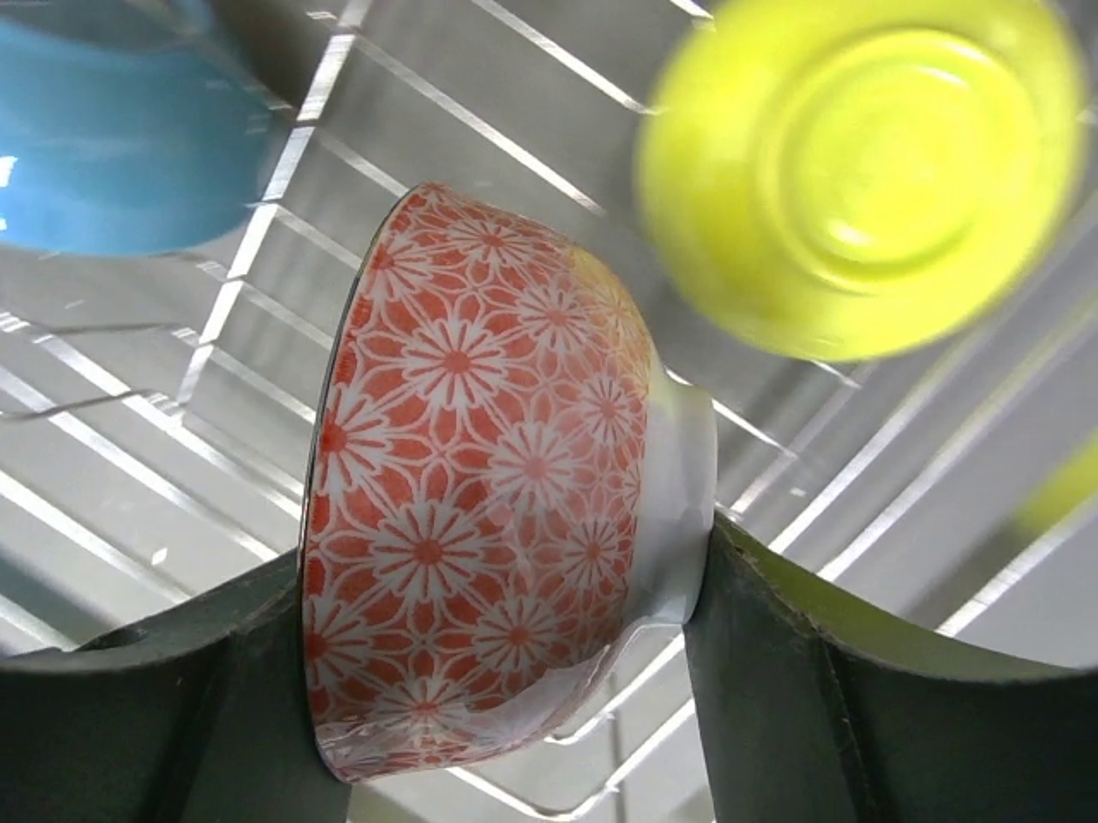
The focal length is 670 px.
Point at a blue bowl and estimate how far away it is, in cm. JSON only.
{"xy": [134, 150], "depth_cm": 16.6}
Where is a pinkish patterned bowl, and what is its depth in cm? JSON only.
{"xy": [512, 472], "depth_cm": 8.9}
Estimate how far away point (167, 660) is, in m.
0.062
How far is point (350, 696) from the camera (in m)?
0.086
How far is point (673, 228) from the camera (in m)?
0.179
